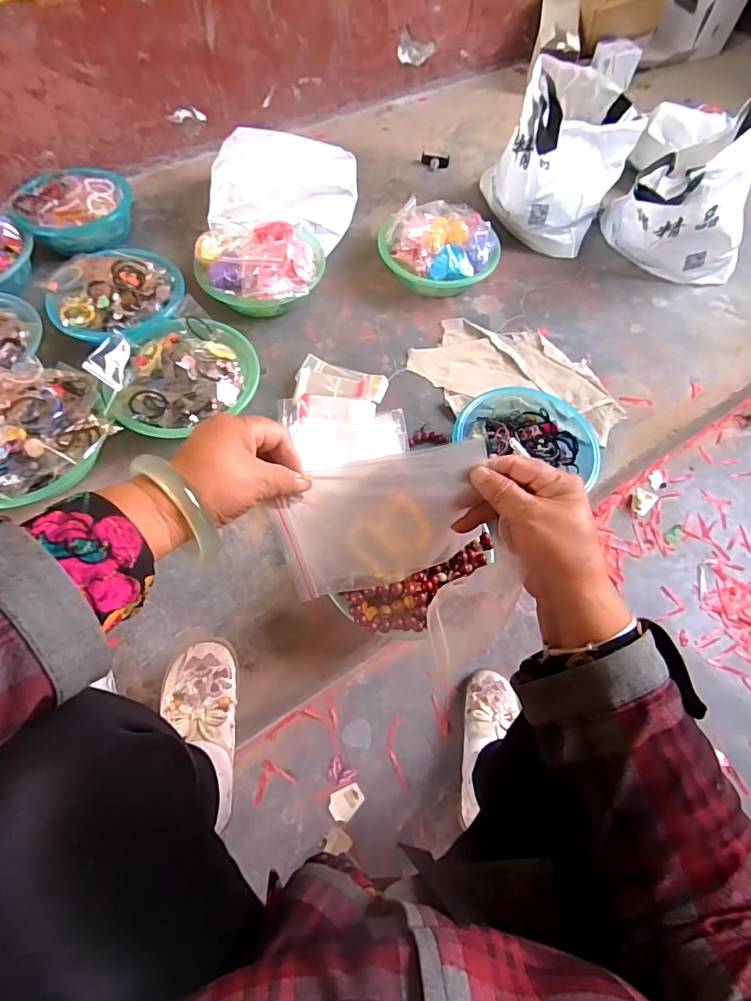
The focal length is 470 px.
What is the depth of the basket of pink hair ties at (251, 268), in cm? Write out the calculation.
Edge pixels: (193, 268), (325, 268)
Actual size ≈ 25.2 cm
Apparent size = 325 - 193 = 132 px
Depth = focal length * actual size / apparent size = 470 * 25.2 / 132 = 89.7 cm
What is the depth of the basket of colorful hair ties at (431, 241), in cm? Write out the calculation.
Edge pixels: (377, 247), (501, 247)
Actual size ≈ 25.0 cm
Apparent size = 501 - 377 = 124 px
Depth = focal length * actual size / apparent size = 470 * 25.0 / 124 = 94.8 cm
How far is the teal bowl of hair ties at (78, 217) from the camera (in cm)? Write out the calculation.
Edge pixels: (9, 212), (131, 212)
Actual size ≈ 25.2 cm
Apparent size = 131 - 9 = 122 px
Depth = focal length * actual size / apparent size = 470 * 25.2 / 122 = 97.1 cm
